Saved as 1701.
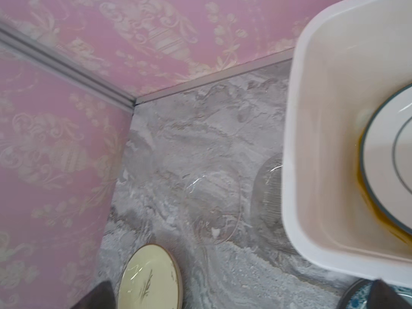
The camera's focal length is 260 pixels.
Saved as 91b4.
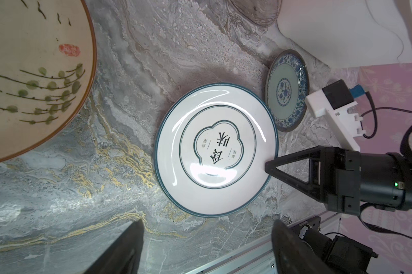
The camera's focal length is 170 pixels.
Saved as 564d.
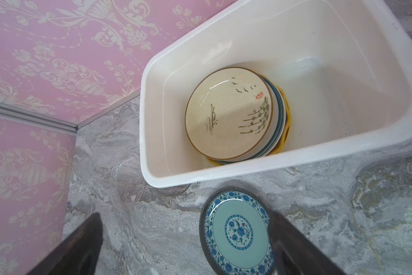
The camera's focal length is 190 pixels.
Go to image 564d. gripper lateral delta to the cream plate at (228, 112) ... 9.6 centimetres right
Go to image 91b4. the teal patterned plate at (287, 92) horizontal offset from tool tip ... 17.3 centimetres right
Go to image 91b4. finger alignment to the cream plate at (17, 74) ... 15.9 centimetres left, then 6.3 centimetres up
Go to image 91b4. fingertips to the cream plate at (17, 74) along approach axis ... 9.1 centimetres
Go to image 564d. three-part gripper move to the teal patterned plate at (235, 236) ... 10.2 centimetres right, then 26.4 centimetres down, then 15.9 centimetres forward
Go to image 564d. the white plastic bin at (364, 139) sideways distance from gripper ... 15.6 centimetres right
